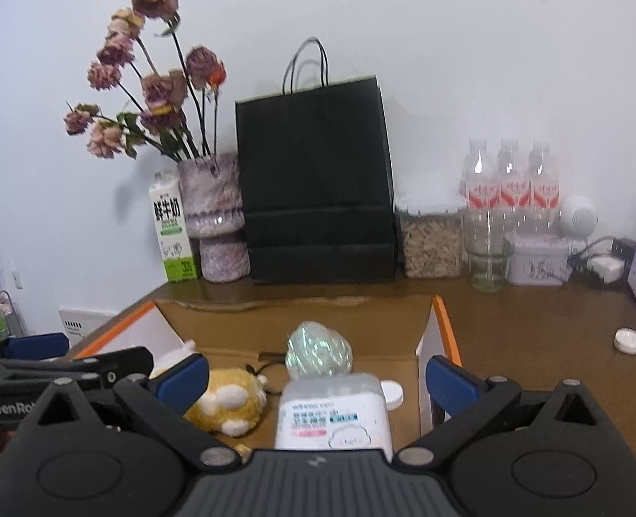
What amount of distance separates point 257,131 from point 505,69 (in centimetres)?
46.4

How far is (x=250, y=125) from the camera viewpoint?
0.535m

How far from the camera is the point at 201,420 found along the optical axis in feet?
0.765

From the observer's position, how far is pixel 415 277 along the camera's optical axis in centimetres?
54.1

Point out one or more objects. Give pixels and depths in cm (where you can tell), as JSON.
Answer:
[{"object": "white cap", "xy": [393, 394], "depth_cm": 27.2}, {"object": "box", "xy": [257, 322], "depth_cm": 35.7}, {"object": "plush toy", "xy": [230, 402], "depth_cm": 23.7}, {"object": "white lid", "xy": [628, 340]}]

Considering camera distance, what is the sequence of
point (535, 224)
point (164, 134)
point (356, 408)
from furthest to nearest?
point (164, 134) → point (535, 224) → point (356, 408)

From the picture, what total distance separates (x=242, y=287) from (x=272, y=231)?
4.70 inches

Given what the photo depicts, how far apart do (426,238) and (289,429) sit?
412 mm

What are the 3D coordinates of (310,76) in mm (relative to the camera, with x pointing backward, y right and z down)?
(-579, -13, -348)

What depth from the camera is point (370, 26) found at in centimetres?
51.7

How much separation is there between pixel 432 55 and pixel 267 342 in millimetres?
550

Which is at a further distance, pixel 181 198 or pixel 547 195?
pixel 181 198

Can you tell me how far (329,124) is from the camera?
0.496 metres

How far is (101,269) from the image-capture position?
0.896m

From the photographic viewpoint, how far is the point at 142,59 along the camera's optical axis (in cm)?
64.7

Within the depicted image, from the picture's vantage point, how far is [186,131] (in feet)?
1.723

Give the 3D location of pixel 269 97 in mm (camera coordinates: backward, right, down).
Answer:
(-516, -81, -269)

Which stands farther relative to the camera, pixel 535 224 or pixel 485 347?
pixel 535 224
